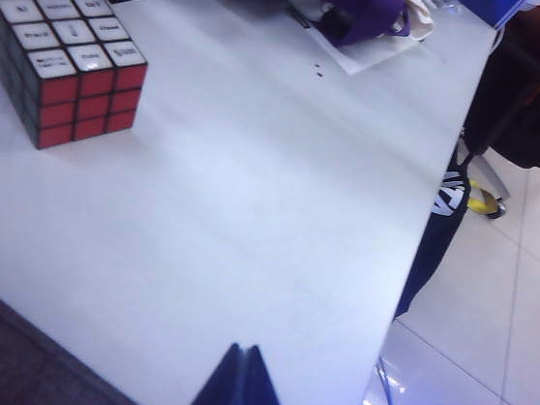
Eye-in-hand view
Query: vertical offset of the cube seen at x=73, y=68 from the tool axis in the gripper frame? [centimetres] Round it. Tell me briefly.
Result: Around 2 cm up, I think.
Query: Tell me which way, left or right, the TCP should go for the cube seen at x=73, y=68. Answer in a sentence.
Result: For the cube seen at x=73, y=68, it's left.
Query: With 21 cm more along my pointing direction, would I still be short of the cube seen at x=73, y=68?
Result: No
